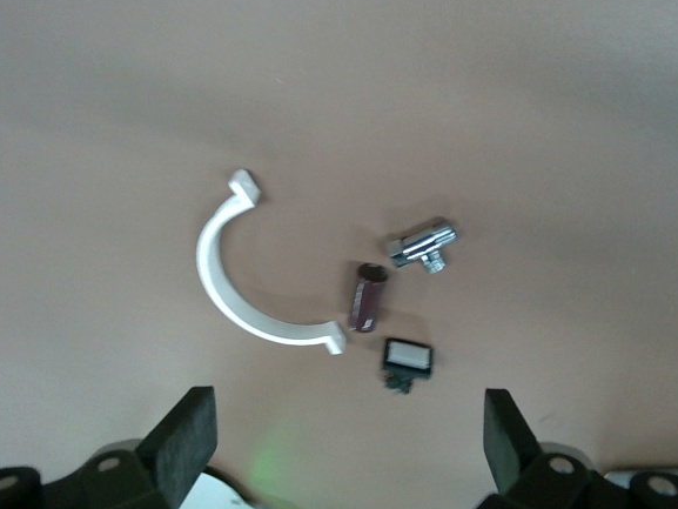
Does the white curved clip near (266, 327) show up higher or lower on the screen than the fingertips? In the camera image, the white curved clip near (266, 327) appears higher than the fingertips.
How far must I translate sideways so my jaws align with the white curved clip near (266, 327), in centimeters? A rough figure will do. Around 10 centimeters left.
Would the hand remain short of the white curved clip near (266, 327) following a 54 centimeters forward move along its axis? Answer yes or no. No
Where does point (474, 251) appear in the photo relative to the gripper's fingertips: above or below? Point (474, 251) appears above the gripper's fingertips in the photo.
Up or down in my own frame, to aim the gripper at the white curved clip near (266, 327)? Move down.
